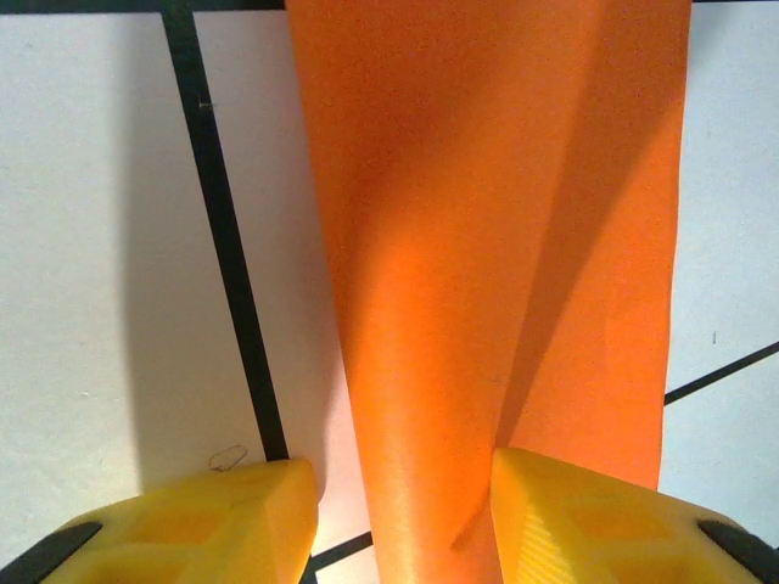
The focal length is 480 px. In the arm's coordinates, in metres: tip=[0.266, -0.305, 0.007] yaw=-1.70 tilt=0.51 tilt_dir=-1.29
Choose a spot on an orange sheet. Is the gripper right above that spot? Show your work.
Orange sheet: at (496, 139)
Where the gripper would land: (394, 470)
Error right in the picture ≈ 0.019 m
Error up in the picture ≈ 0.062 m
Picture right, in the arm's axes = (cos(yaw), sin(yaw)) = (cos(-1.70), sin(-1.70)) = (-0.129, -0.992)
Picture up, in the arm's axes = (-sin(yaw), cos(yaw)) = (0.992, -0.129)
Move = error right · picture right + error up · picture up = 0.019 · (-0.129, -0.992) + 0.062 · (0.992, -0.129) = (0.059, -0.027) m
New position = tip + move = (0.266, -0.305) + (0.059, -0.027) = (0.325, -0.332) m
Distance to move = √(0.059² + (-0.027)²) = 0.065 m
Lined up (within 0.02 m)? 0.065 ≥ 0.02, so no
